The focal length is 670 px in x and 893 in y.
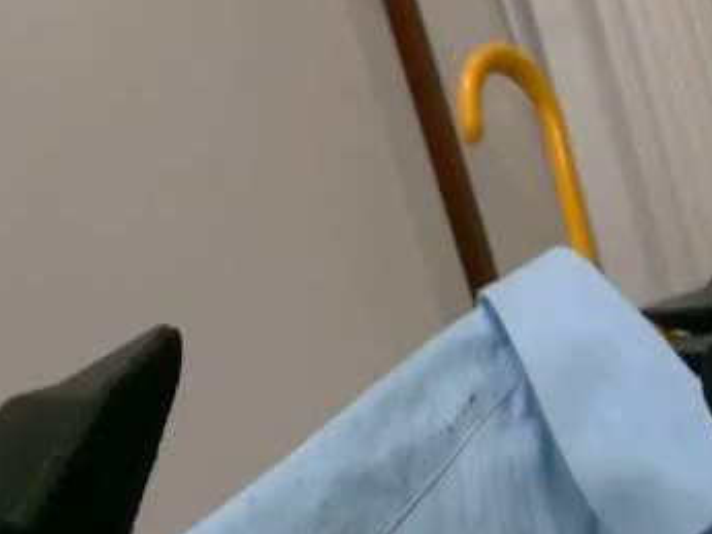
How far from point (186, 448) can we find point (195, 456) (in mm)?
12

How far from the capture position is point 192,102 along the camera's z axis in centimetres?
84.5

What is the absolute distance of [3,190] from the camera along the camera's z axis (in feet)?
2.228

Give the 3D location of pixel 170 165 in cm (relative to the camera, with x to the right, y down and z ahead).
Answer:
(-21.8, -8.7, 80.9)

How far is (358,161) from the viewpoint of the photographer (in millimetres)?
1004

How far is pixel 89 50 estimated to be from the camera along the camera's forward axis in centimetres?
77.2

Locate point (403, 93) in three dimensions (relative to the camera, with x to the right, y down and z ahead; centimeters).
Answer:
(7.7, -20.5, 109.8)

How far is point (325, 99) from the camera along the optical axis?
989mm

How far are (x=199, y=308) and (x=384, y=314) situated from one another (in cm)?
28.9

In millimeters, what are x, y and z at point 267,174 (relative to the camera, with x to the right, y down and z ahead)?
(-116, -89, 897)

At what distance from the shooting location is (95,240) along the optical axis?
732 mm

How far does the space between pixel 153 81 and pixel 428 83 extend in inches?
18.24

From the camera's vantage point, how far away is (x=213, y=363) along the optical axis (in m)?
0.797

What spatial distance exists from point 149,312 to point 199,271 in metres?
0.084

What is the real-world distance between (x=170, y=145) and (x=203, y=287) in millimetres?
131

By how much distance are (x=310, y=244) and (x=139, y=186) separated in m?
0.237

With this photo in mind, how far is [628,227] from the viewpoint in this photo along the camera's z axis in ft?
4.094

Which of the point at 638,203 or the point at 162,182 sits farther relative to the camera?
the point at 638,203

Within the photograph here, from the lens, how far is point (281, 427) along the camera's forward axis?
0.833m

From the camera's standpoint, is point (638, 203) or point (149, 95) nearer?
point (149, 95)
